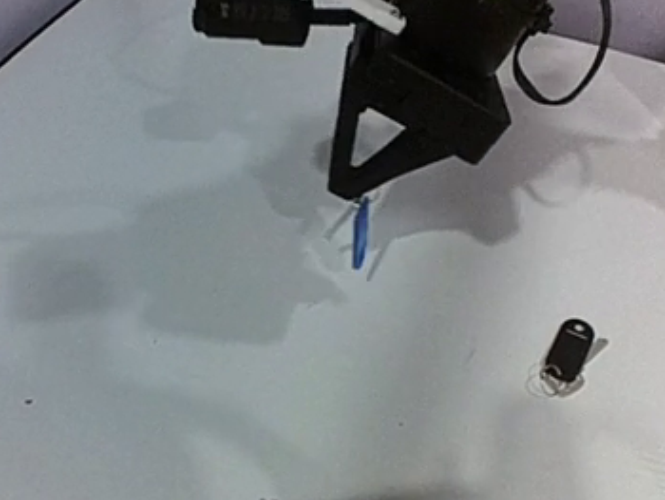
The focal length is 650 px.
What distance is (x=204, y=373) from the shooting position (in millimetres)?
367

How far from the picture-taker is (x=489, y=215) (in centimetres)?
44.8

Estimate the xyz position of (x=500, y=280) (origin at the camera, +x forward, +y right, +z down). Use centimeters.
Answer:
(41.0, 10.8, 1.9)

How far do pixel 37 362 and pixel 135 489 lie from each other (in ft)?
0.368

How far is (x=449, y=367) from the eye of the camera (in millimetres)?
368

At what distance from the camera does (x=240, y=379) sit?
365 mm

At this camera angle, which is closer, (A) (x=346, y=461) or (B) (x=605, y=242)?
(A) (x=346, y=461)

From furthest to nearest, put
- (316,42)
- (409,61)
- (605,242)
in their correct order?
(316,42), (605,242), (409,61)

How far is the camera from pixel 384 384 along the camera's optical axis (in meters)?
0.362

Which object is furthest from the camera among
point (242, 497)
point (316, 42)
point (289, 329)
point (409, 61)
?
point (316, 42)

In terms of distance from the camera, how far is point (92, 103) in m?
0.555

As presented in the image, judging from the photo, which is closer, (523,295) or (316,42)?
(523,295)

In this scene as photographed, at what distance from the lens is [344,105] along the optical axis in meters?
0.298

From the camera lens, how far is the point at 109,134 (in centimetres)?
52.1

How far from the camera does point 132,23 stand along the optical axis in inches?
25.83

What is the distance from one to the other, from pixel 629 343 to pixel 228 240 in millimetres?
270

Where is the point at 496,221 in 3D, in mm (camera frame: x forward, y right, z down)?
(444, 114, -20)

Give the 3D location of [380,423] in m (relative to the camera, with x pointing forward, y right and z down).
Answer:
(0.346, 0.027, 0.093)

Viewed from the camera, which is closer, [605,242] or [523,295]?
[523,295]

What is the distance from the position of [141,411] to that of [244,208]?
16.8 centimetres

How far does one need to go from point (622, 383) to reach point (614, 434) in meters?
0.034

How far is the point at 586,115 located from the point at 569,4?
7.61 inches

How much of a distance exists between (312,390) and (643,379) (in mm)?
198
